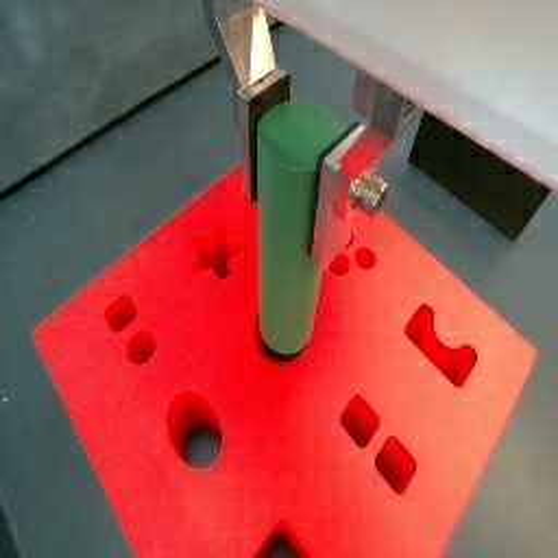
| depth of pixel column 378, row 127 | 4 inches. |
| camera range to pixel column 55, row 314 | 9 inches. |
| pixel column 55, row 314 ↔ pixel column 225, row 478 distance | 5 inches. |
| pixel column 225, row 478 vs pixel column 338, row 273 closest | Pixel column 225, row 478. |
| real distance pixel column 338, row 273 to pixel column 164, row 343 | 5 inches. |
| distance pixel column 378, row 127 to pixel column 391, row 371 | 5 inches. |
